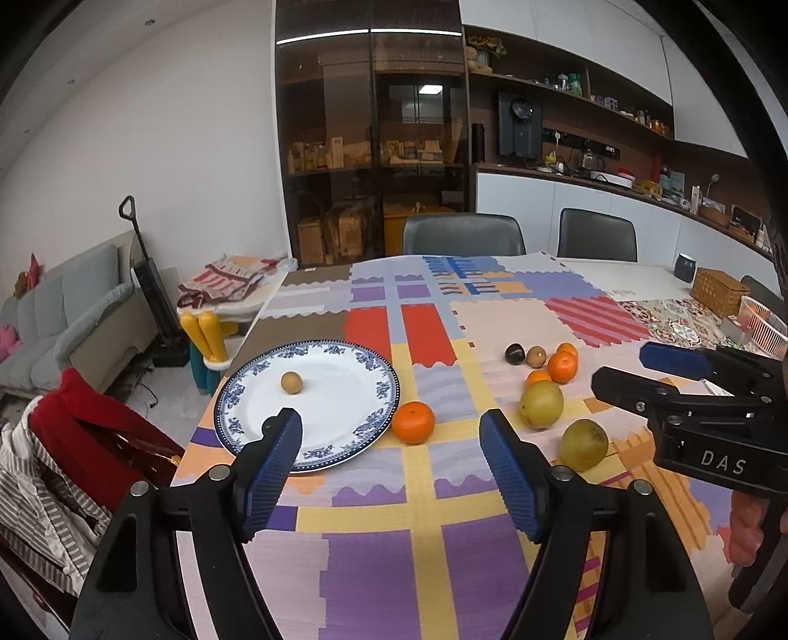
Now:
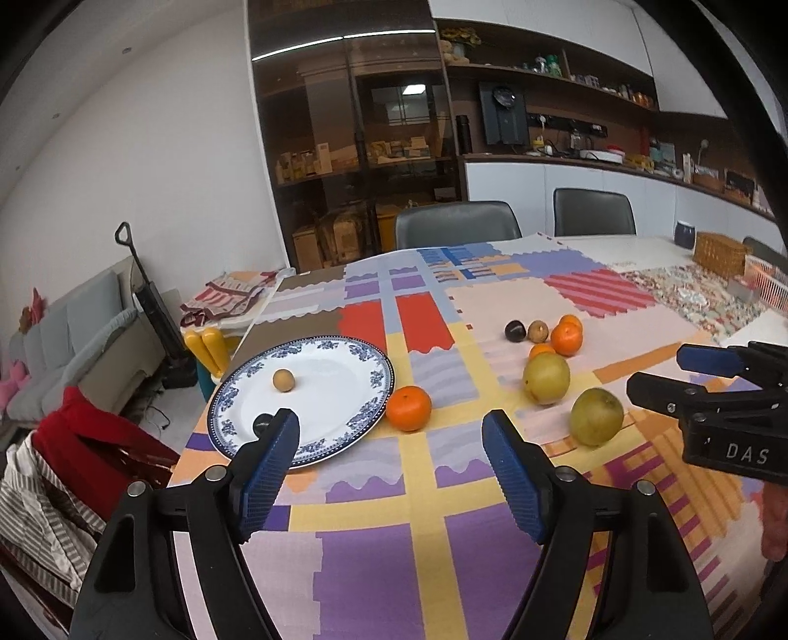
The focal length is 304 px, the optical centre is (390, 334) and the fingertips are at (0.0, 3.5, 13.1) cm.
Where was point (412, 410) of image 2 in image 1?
[417, 424]
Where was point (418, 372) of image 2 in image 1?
[422, 386]
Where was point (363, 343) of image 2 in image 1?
[369, 351]
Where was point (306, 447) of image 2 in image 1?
[314, 452]
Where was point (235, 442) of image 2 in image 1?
[242, 441]
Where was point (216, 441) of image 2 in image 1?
[223, 438]
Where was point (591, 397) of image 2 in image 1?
[581, 428]
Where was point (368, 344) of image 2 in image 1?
[373, 353]
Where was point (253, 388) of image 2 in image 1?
[260, 386]
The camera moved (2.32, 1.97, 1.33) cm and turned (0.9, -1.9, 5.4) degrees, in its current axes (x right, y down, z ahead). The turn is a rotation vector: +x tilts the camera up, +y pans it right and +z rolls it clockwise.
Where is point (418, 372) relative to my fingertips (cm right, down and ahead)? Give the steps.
Same point in image 1: (422, 386)
Lens distortion: small
Without the rotation = (422, 386) rotated by (-0.9, 1.9, -5.4) degrees = (437, 387)
Disparity in x = 437 - 418 = 19 px
Pixels from centre = 437 - 390 = 47 px
Depth = (focal length * move right - pixels from centre * move ahead) / disparity = (304 * 2.32 - 47 * 1.33) / 19 = (705.28 - 62.51) / 19 = 642.77 / 19 = 33.8 cm
Right of the camera = (x - centre x) * depth / focal length = (418 - 390) * 33.8 / 304 = 3.1 cm
Down from the camera = (y - centre y) * depth / focal length = (372 - 334) * 33.8 / 304 = 4.2 cm
Offset = (right, down, depth) - fingertips = (3.1, 4.2, 33.8) - (0.0, 3.5, 13.1) = (3.1, 0.7, 20.7) cm
Between the fingers? no
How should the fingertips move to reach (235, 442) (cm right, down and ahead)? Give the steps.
Same point in image 1: (242, 441)
Lens distortion: too large to triangulate
Estimated depth ~ 25.6 cm
Right of the camera ~ -15.2 cm
Down from the camera ~ 10.5 cm
Offset = (right, down, depth) - fingertips = (-15.2, 10.5, 25.6) - (0.0, 3.5, 13.1) = (-15.2, 7.0, 12.5) cm
Between the fingers? no
